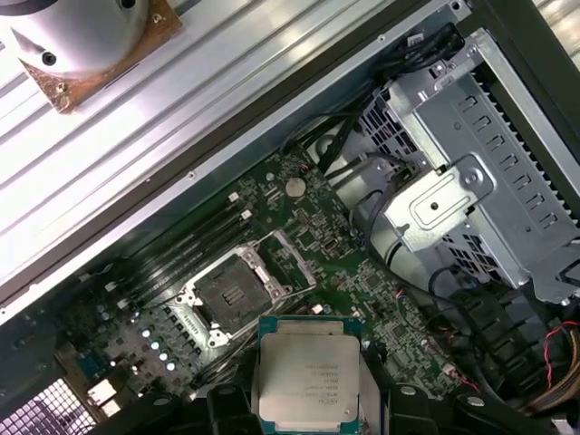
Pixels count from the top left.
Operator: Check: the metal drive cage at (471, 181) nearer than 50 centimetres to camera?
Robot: yes
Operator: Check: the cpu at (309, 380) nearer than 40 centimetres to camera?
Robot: yes
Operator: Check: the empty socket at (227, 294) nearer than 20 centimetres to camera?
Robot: no
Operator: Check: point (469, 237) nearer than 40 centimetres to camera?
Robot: yes
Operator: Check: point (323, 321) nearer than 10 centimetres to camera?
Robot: no
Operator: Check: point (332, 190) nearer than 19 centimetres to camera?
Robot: no
